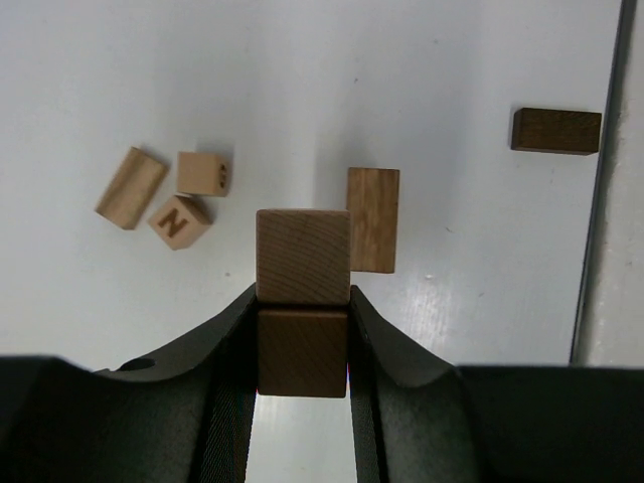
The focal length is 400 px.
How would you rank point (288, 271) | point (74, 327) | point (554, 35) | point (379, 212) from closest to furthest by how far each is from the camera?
1. point (288, 271)
2. point (379, 212)
3. point (554, 35)
4. point (74, 327)

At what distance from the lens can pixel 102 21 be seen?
313 mm

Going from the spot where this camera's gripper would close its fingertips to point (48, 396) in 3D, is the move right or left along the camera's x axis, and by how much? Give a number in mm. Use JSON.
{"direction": "left", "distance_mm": 20}

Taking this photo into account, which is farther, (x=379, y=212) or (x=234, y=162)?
(x=234, y=162)

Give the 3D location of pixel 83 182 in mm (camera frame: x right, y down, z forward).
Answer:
(-195, -50, 320)

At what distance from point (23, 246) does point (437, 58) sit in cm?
36.8

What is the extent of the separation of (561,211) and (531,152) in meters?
0.052

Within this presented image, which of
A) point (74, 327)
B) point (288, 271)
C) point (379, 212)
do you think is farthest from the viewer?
point (74, 327)

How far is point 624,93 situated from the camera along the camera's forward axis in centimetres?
29.9

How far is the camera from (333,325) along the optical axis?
12.3 centimetres

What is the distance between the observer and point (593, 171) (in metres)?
0.304

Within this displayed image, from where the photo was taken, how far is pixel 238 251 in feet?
1.042

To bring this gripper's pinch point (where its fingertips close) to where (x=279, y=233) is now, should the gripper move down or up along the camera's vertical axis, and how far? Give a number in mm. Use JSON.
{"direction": "up", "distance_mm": 21}

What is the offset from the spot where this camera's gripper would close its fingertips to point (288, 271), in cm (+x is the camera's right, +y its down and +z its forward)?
(-0.4, -0.9, -2.5)

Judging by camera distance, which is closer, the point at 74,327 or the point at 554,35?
the point at 554,35

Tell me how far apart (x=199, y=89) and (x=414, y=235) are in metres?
0.207

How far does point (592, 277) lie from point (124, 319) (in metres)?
0.378

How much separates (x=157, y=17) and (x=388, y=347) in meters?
0.336

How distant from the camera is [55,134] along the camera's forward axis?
0.319m

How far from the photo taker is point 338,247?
0.405 ft

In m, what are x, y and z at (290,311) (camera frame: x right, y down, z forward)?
(-0.010, 0.021, 0.124)

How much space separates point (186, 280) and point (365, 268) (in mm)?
165

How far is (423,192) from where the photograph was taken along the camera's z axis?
1.017 ft

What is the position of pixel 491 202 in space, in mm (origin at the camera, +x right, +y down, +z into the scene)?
(134, -32, 308)

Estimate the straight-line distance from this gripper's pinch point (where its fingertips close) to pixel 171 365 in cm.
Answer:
7.9

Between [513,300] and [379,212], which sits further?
[513,300]

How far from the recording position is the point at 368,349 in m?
0.085
